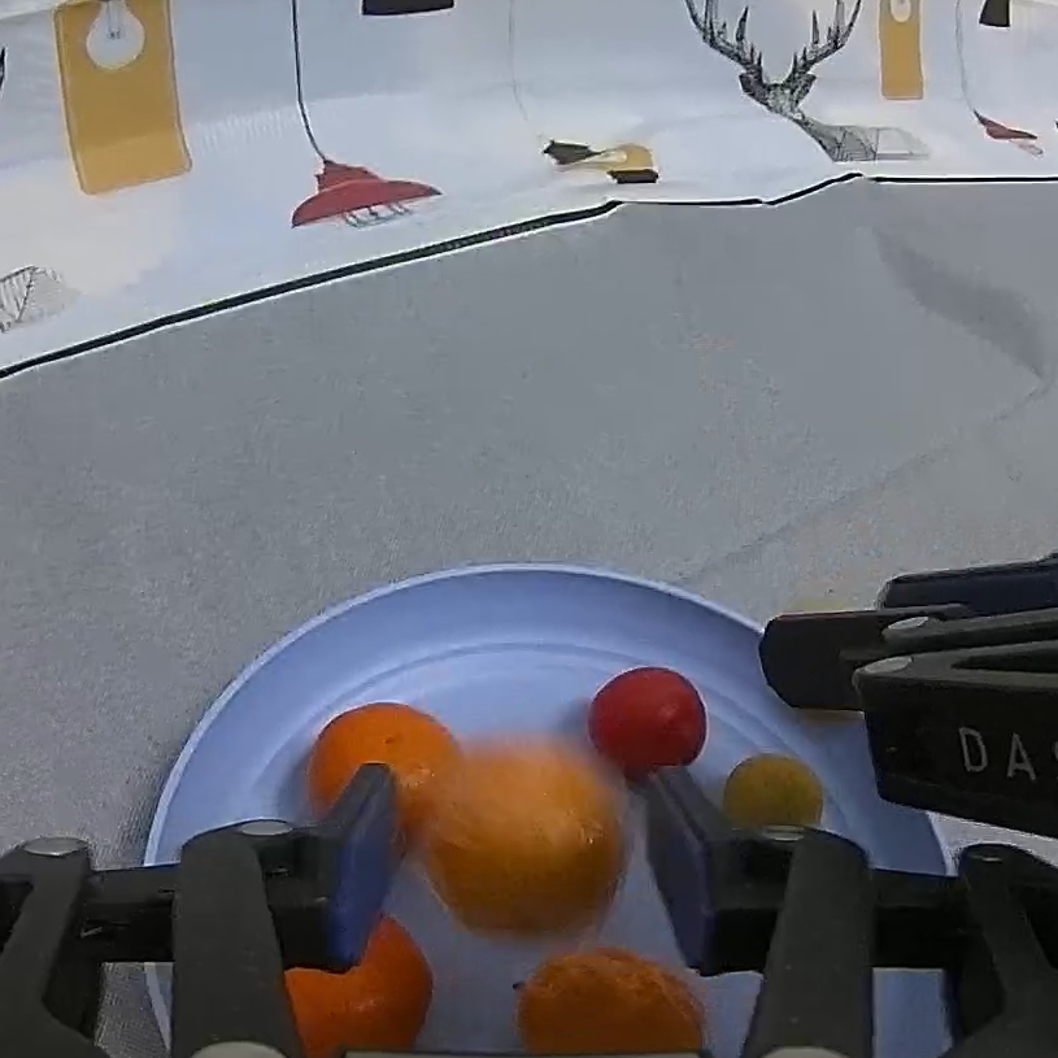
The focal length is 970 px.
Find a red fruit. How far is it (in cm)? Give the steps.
Position in the image: (644, 714)
Edges: (590, 733), (703, 707)
Span in pixels = √((703 − 590)² + (733 − 707)²) = 116 px
Real span ≈ 3.1 cm
Distance from the camera = focal length × real span / span in pixels = 970 × 3.1 / 116 = 25.9 cm
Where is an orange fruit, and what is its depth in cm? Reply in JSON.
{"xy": [370, 1006], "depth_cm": 19.1}
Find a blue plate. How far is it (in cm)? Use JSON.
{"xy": [500, 649], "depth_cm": 28.2}
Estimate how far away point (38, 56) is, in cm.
39.2
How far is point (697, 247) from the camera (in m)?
0.478
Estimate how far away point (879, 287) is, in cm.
48.5
